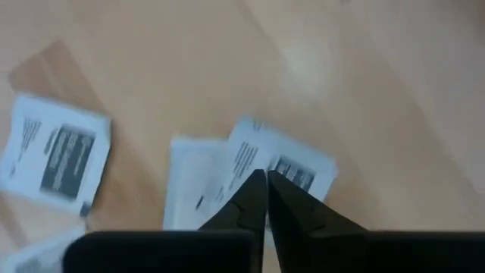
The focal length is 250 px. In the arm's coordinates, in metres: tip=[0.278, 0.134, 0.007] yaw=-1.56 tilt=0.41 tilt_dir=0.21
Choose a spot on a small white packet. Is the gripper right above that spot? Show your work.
Small white packet: pixel (54, 156)
Spot straight below the gripper: (267, 179)
Offset right in the image ≈ -0.099 m
Offset up in the image ≈ 0.010 m
Image right, in the arm's axes = (cos(yaw), sin(yaw)) = (cos(-1.56), sin(-1.56)) = (0.011, -1.000)
Image up, in the arm's axes = (-sin(yaw), cos(yaw)) = (1.000, 0.011)
Move = offset right × image right + offset up × image up = -0.099 × (0.011, -1.000) + 0.010 × (1.000, 0.011) = (0.009, 0.099) m
Goal = tip + move = (0.278, 0.134) + (0.009, 0.099) = (0.287, 0.233) m
Distance to move = √(0.009² + 0.099²) = 0.099 m
Lined up (within 0.02 m)? 0.099 ≥ 0.02, so no
